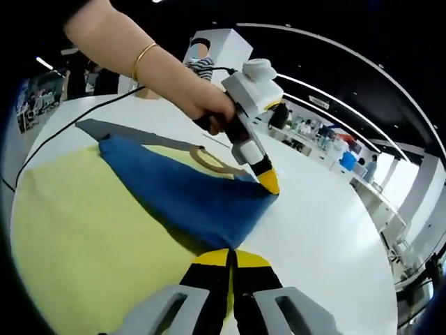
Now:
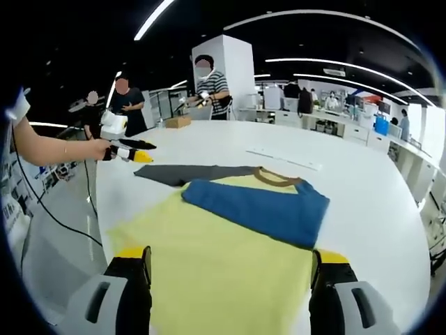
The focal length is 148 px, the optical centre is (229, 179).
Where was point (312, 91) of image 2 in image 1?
[289, 111]
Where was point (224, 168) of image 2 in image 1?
[160, 138]
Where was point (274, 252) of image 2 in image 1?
hidden
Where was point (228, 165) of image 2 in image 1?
[168, 136]
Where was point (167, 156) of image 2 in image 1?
[115, 115]
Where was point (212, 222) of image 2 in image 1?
[113, 190]
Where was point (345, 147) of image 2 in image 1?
[308, 164]
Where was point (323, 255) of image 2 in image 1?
on the gripper
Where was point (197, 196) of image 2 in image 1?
[113, 153]
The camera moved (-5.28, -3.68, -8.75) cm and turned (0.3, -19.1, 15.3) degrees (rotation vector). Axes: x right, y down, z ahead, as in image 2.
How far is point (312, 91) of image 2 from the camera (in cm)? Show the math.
Match in image 1: (289, 111)
Lens distortion: too large to triangulate
Depth by eye ≈ 421.1 cm
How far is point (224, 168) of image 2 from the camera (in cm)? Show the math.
Match in image 1: (160, 138)
Lens distortion: too large to triangulate
Depth by eye ≈ 46.5 cm
